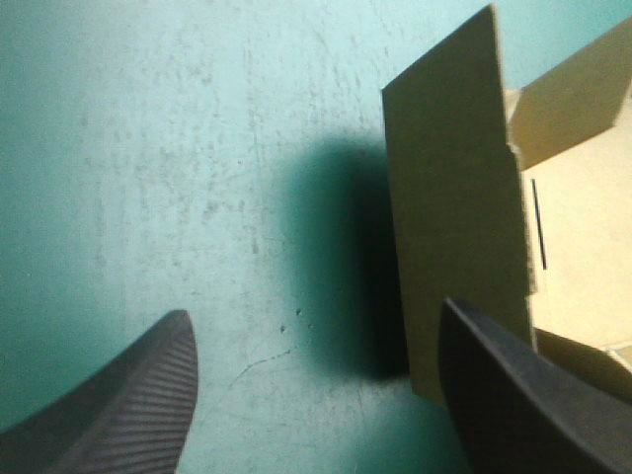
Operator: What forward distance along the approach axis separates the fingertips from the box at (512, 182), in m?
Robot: 0.074 metres
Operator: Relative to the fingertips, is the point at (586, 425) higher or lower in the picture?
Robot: lower
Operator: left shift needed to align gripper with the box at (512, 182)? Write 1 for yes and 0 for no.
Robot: 0
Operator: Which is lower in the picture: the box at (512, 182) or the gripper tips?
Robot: the gripper tips
